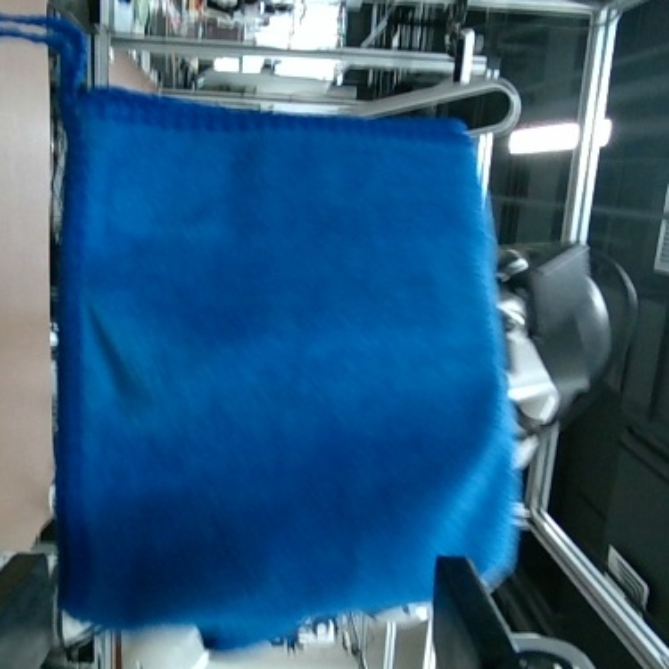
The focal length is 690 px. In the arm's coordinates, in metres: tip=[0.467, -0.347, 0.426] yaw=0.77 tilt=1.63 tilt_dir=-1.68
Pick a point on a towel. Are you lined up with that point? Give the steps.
Towel: at (286, 430)
Where the gripper would land if lowered straight down: (242, 600)
Offset right in the image ≈ 0.030 m
Offset up in the image ≈ -0.031 m (measured in the arm's xy plane; from this camera angle, the point appears above the landing spot)
Image right, in the arm's axes = (cos(yaw), sin(yaw)) = (cos(0.77), sin(0.77)) = (0.718, 0.696)
Image up, in the arm's axes = (-sin(yaw), cos(yaw)) = (-0.696, 0.718)
Move = offset right × image right + offset up × image up = 0.030 × (0.718, 0.696) + (-0.031) × (-0.696, 0.718) = (0.043, -0.001) m
New position = tip + move = (0.467, -0.347) + (0.043, -0.001) = (0.510, -0.348) m
Distance to move = √(0.043² + (-0.001)²) = 0.043 m
Lined up (within 0.02 m)? 0.043 ≥ 0.02, so no
